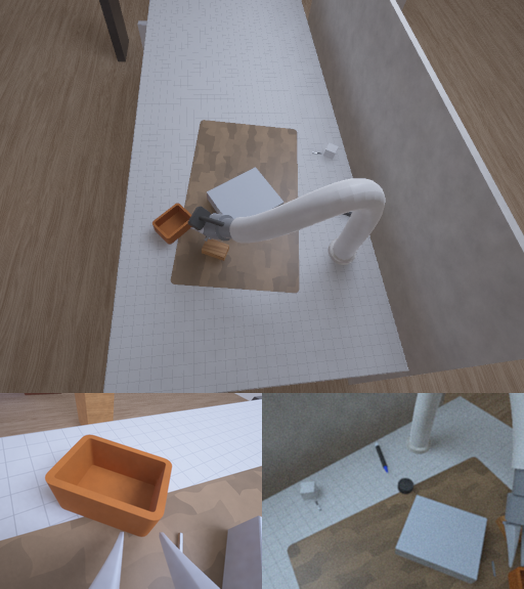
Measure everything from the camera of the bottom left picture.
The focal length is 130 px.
The tray near <113, 480> and pixel <70, 400> sit about 239 cm from each other.
Pixel <21, 537> and pixel <9, 504> sit about 4 cm from each other.
Pixel <193, 410> and pixel <68, 409> sit about 198 cm from each other.
Pixel <93, 395> and pixel <78, 515> sit about 142 cm from each other.
The depth of the tray near <113, 480> is 18 cm.
The depth of pixel <78, 515> is 15 cm.
The distance from the camera to pixel <68, 409> is 181 cm.
